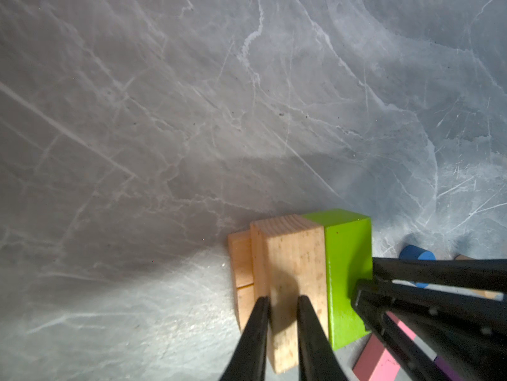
fingertips → the tan block at [288, 240] (m) ... 0.03
